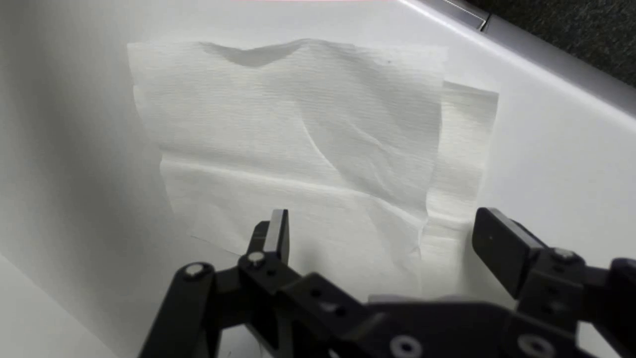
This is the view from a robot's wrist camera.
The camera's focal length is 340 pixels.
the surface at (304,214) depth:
23.0cm
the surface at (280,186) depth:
22.9cm
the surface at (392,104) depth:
16.9cm
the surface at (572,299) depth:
8.8cm
